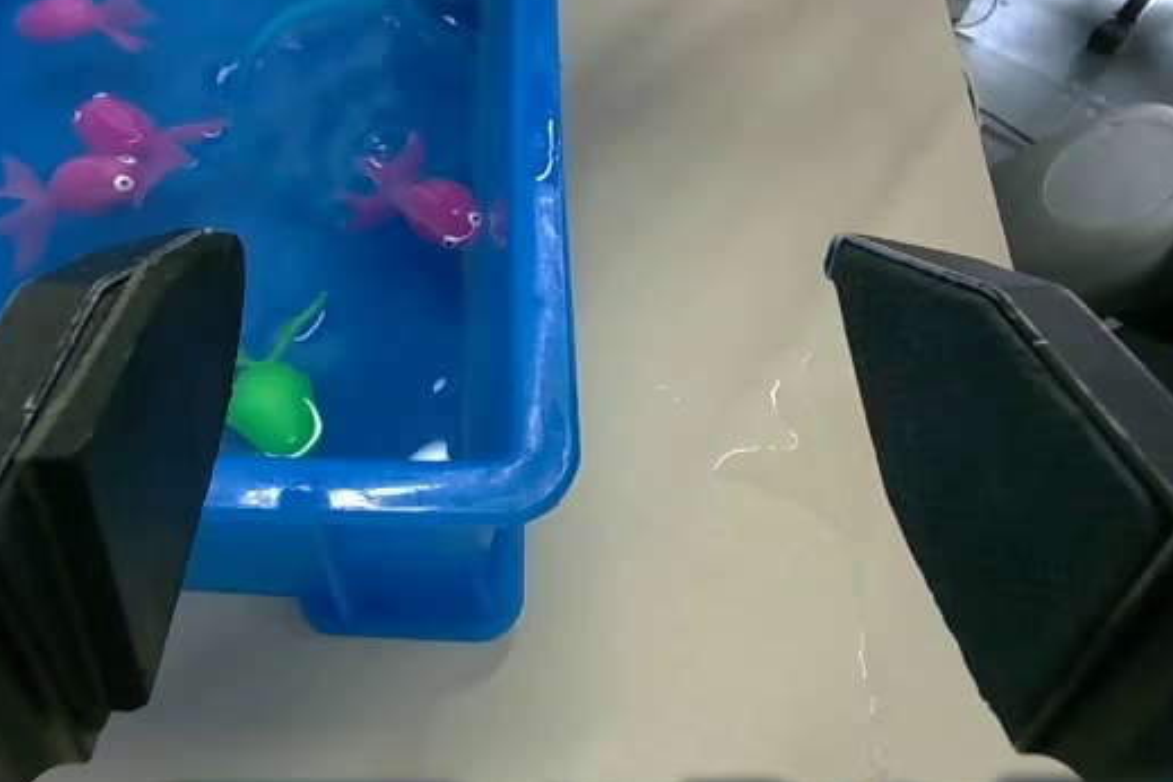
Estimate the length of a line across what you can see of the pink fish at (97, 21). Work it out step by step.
True size: about 3.6 cm
Edges: (23, 38), (145, 11)
Size in the image = sqrt((145 - 23)^2 + (38 - 11)^2) = 125 px
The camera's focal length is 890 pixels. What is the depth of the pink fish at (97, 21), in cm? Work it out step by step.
Depth = focal length * true size / size in the image = 890 * 3.6 / 125 = 25.6 cm
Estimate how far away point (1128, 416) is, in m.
0.061
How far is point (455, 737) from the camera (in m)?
0.180
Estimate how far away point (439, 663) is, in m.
0.188
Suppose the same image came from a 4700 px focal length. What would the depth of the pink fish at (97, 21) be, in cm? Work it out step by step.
Depth = focal length * true size / size in the image = 4700 * 3.6 / 125 = 135.4 cm
